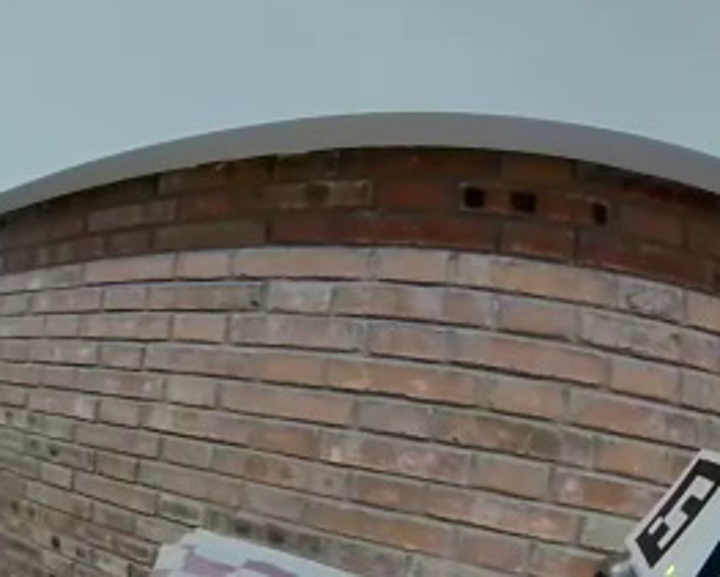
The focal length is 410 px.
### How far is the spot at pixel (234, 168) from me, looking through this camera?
30.4 in

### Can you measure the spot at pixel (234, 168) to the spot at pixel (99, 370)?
19.0 in

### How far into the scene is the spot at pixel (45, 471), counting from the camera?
27.7 in

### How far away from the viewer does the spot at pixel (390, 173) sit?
28.7 in

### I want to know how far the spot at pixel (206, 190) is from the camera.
30.4 in

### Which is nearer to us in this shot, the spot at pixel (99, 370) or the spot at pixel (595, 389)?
the spot at pixel (595, 389)

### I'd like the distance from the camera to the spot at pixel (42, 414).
28.9 in

